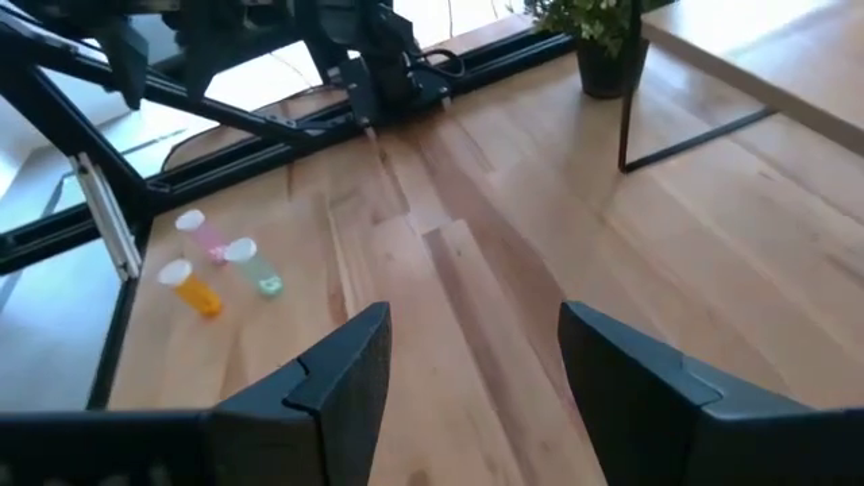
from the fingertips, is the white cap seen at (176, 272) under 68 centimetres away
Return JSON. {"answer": true}
